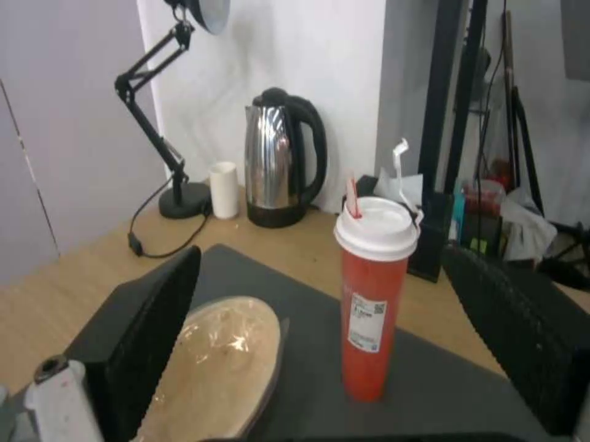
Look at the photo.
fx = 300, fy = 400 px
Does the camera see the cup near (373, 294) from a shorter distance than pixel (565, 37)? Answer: yes
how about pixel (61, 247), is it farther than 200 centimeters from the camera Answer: no
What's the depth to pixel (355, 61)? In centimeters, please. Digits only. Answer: 62.3
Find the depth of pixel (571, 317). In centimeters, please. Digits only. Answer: 7.5
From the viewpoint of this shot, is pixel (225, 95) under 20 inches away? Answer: no
